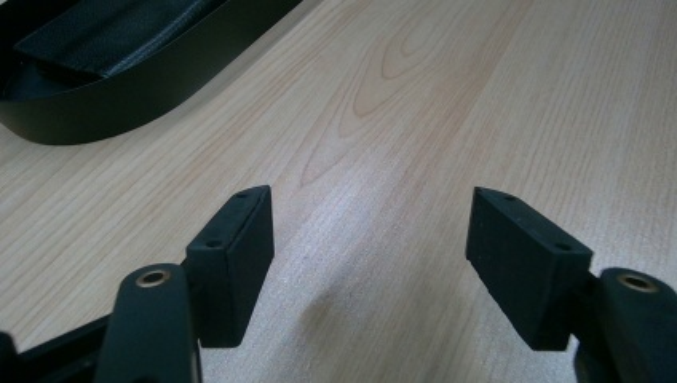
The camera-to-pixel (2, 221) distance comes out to 16.1 centimeters.
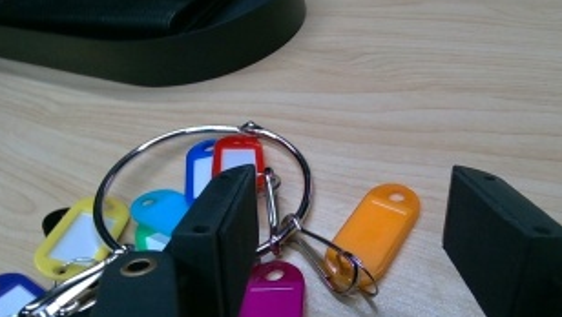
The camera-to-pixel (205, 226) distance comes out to 7.4 centimeters.
